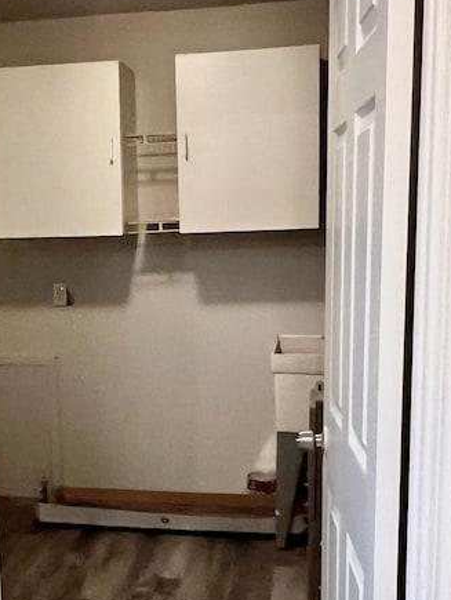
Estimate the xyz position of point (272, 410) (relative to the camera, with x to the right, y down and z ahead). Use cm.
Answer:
(22, 52, 429)

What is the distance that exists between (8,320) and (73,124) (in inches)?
42.6

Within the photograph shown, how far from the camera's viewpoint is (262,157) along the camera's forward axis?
3.88m

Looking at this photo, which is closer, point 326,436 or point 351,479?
point 351,479

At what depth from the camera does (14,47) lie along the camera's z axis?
4356 mm

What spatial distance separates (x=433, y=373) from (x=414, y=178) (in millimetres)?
304

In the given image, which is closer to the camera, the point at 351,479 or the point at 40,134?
the point at 351,479

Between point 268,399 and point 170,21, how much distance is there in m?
1.77

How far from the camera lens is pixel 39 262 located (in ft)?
14.6

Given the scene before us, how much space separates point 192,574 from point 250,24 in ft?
7.92

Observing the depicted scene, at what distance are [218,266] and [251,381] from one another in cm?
56

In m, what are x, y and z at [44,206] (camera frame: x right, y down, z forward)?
(-0.79, -0.41, 4.01)

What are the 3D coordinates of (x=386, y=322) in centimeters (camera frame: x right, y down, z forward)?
(23, 3, 135)

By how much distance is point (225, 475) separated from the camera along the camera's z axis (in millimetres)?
4370

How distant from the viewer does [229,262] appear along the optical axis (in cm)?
430

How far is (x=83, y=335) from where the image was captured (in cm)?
442

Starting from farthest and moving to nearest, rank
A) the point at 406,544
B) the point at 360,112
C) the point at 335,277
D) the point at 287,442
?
the point at 287,442 > the point at 335,277 > the point at 360,112 > the point at 406,544

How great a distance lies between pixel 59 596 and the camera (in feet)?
11.2

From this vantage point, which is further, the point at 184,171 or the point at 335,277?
the point at 184,171

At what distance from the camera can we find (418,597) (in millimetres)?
1302

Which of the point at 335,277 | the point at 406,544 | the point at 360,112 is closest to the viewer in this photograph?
the point at 406,544

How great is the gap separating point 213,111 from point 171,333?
1.05m

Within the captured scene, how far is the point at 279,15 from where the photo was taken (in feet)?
13.8
